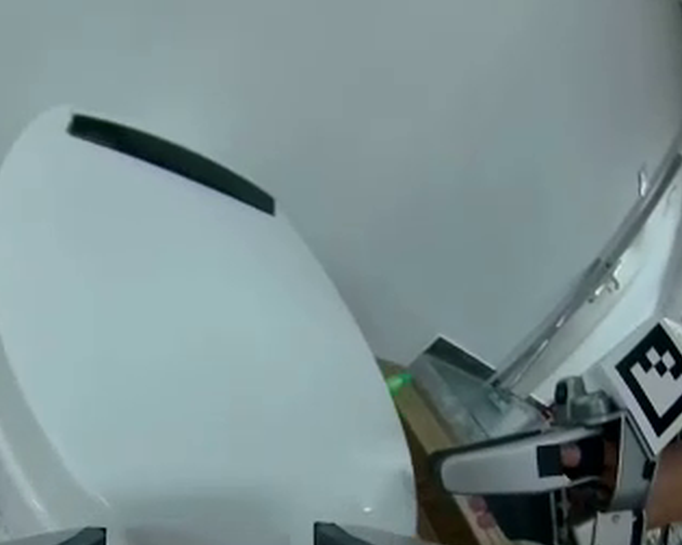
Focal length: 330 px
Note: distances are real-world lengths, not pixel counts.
the spot at [494, 373] distance from the spot at [137, 329] ... 2227mm.
nearer of the spot at [416, 401] and the spot at [29, 206] ... The spot at [29, 206].
the spot at [137, 329] range from camera ... 125mm.
distance camera to the spot at [105, 187] ... 243mm.
the spot at [494, 373] z-depth ... 2010mm.
more distant: the spot at [254, 418] or the spot at [278, 74] ... The spot at [278, 74].
